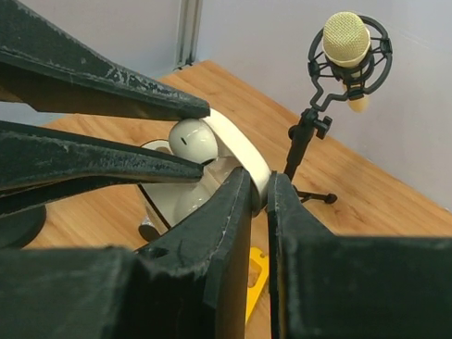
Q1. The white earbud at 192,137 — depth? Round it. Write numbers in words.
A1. five inches

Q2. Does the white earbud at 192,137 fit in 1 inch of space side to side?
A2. yes

